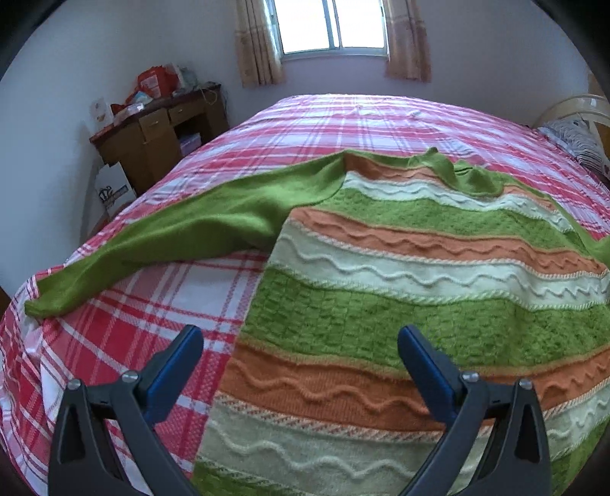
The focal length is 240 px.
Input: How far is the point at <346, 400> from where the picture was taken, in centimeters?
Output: About 9.4cm.
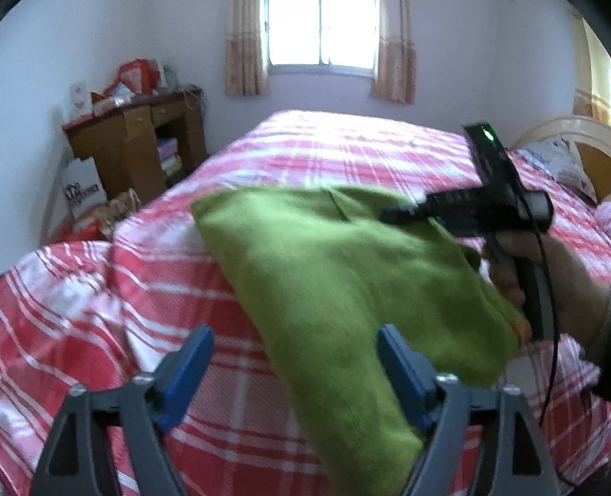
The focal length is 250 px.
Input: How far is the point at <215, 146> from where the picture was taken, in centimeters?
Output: About 217.4cm.
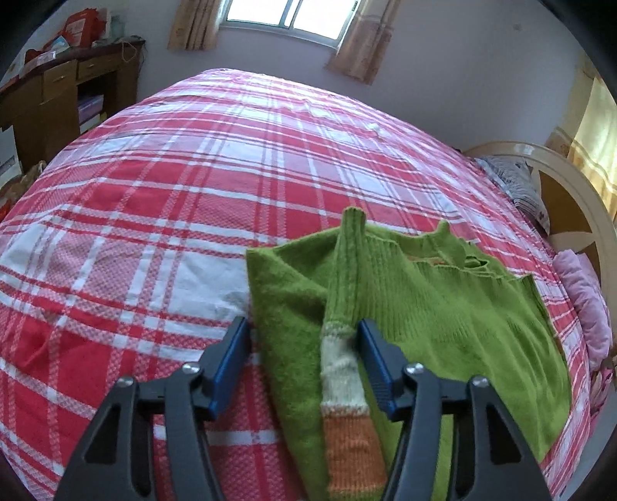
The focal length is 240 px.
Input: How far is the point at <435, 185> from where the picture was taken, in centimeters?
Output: About 39.0cm.
